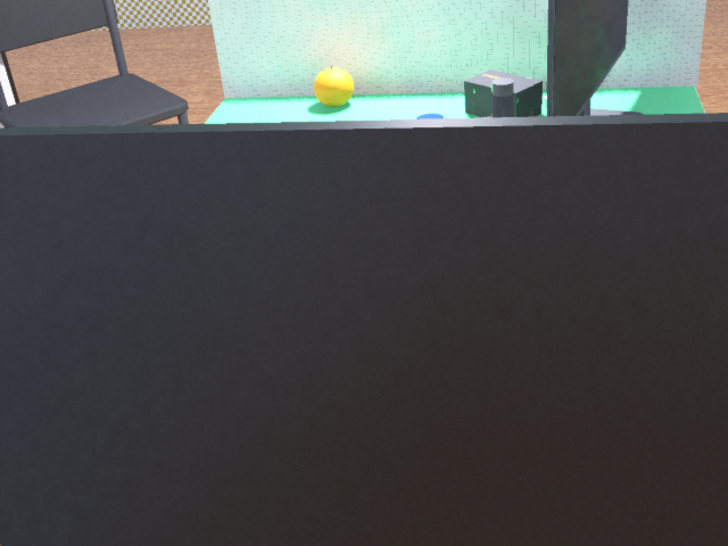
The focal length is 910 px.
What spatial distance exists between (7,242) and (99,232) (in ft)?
0.35

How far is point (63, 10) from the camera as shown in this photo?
104.32 inches

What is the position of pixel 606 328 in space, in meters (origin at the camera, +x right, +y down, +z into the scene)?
(0.234, 0.053, 0.878)

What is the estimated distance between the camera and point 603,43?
1.64 m

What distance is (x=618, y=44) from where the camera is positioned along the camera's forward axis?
1763 millimetres

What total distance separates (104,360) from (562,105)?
82.1 cm

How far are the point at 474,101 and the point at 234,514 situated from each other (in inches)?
39.43

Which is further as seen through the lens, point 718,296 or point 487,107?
point 487,107

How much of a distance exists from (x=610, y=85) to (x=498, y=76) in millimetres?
269

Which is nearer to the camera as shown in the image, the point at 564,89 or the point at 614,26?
the point at 564,89

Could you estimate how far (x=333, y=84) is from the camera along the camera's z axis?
6.110 ft

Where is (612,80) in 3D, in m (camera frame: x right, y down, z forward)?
(0.515, -0.399, 1.886)

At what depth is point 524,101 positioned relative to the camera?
68.03 inches

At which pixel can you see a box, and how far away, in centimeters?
(522, 94), 171.6 centimeters

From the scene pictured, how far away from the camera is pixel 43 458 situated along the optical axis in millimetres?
1106

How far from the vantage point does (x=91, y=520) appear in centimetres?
115.1

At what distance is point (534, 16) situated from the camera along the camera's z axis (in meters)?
1.84
